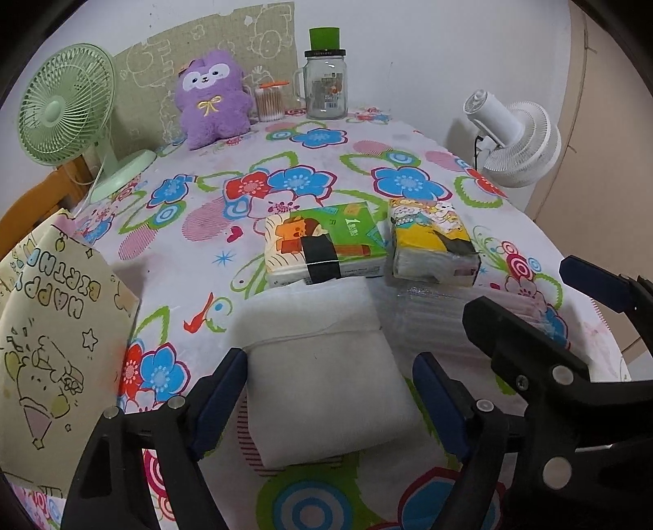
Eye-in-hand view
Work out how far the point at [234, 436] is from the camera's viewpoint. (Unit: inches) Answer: The depth is 4.1 in.
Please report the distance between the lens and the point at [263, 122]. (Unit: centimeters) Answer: Somewhere near 40.6 cm.
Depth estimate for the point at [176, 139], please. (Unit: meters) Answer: The camera is 0.426 m from the point at [176, 139].
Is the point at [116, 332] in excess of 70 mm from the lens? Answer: Yep.
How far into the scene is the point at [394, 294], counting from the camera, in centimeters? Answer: Estimated at 15.3 cm.
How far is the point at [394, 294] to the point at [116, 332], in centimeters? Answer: 18.6 cm or so.
